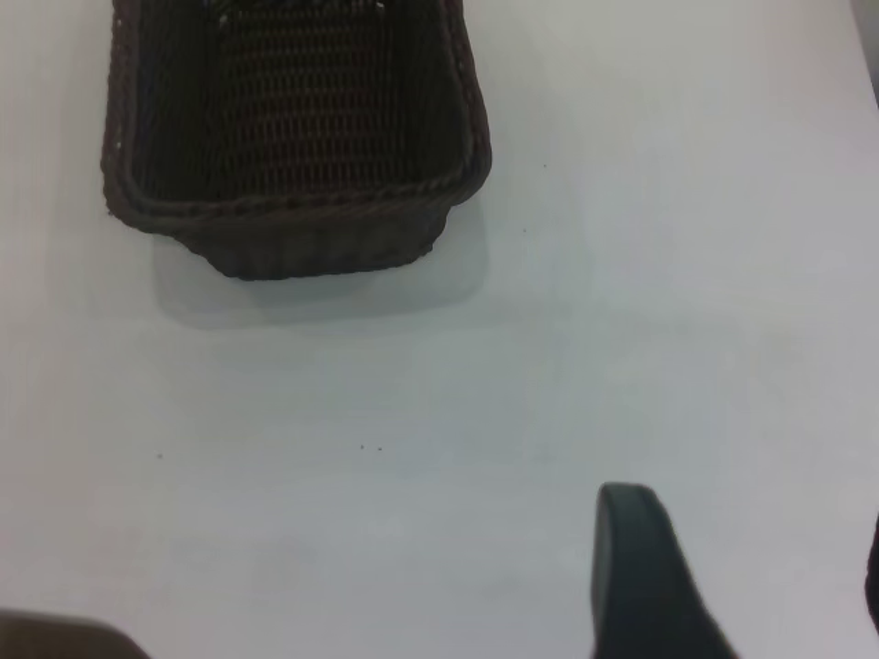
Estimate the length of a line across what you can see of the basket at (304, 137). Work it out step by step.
Actual size ≈ 19.2 cm
Edge pixels: (105, 140), (489, 140)
Size in the image = 489 - 105 = 384 px
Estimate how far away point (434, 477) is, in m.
0.452
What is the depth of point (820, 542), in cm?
44.2
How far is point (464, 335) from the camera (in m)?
0.497
